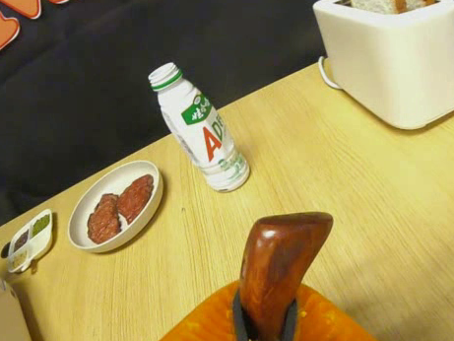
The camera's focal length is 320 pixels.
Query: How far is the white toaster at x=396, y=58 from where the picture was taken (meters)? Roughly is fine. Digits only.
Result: 0.29
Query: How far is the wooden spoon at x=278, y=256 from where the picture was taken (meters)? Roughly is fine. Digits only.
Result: 0.10
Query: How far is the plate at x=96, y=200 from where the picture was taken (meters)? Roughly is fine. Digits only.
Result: 0.53
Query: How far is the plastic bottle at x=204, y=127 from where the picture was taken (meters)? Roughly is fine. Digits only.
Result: 0.36
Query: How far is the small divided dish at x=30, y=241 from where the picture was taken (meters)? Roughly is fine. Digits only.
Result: 0.50
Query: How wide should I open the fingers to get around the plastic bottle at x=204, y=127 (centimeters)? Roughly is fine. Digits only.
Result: 6
